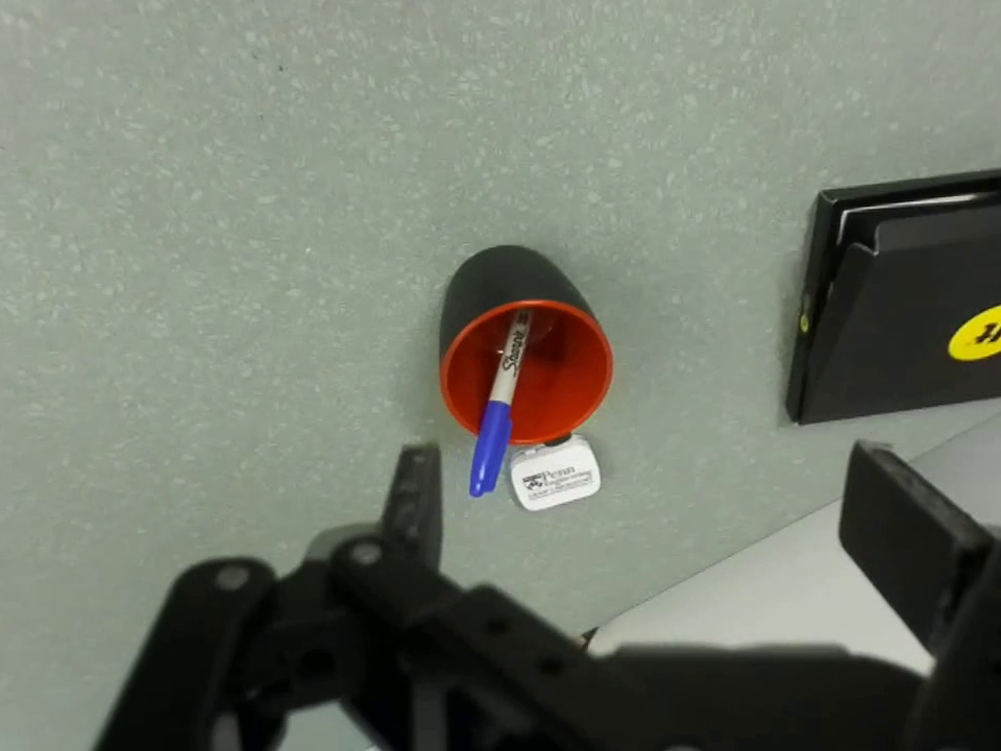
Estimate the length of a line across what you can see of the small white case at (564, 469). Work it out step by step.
Physical size ≈ 6.1 cm
Endpoints: (512, 485), (597, 460)
Size in the image = √((597 - 512)² + (485 - 460)²) = 89 px
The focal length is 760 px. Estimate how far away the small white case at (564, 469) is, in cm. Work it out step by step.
Distance from the camera = focal length × physical size / size in the image = 760 × 6.1 / 89 = 52.1 cm
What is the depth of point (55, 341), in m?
0.447
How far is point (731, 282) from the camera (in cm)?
47.3
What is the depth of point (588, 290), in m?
0.467
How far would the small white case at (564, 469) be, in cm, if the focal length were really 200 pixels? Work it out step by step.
Distance from the camera = focal length × physical size / size in the image = 200 × 6.1 / 89 = 13.7 cm
